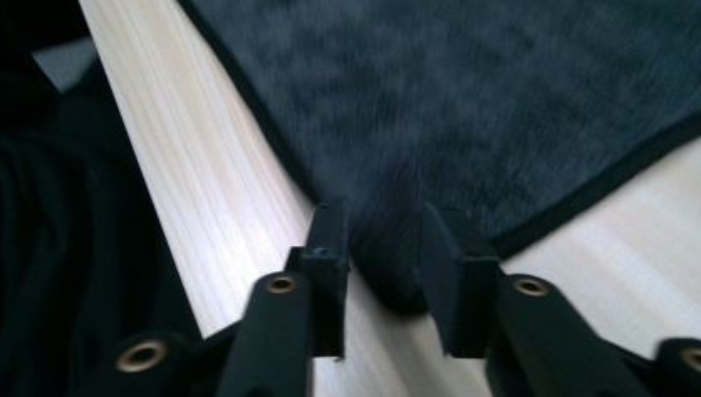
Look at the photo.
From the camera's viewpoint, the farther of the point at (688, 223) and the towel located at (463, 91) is the towel located at (463, 91).
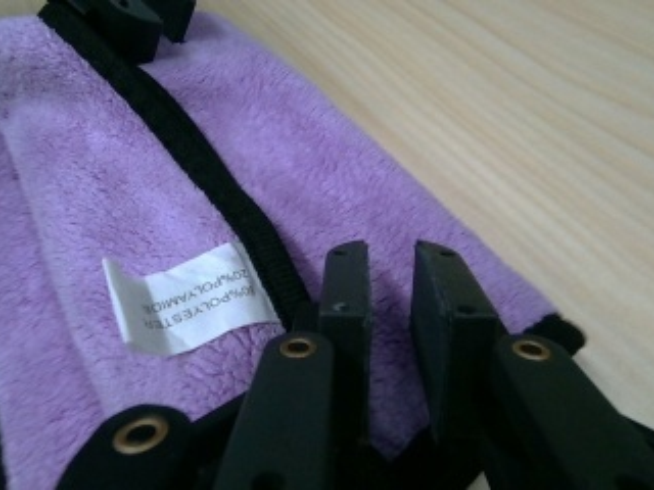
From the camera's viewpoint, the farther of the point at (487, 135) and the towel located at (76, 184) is the point at (487, 135).
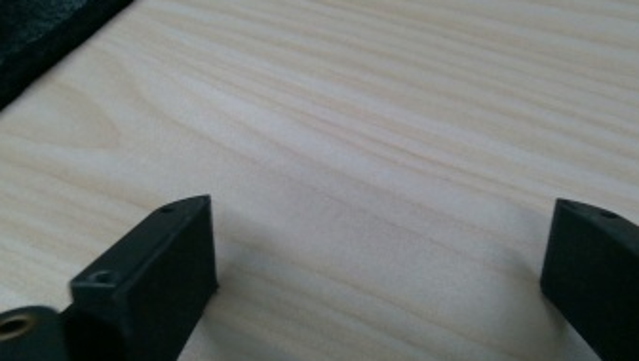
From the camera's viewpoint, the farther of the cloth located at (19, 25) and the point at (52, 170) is the cloth located at (19, 25).
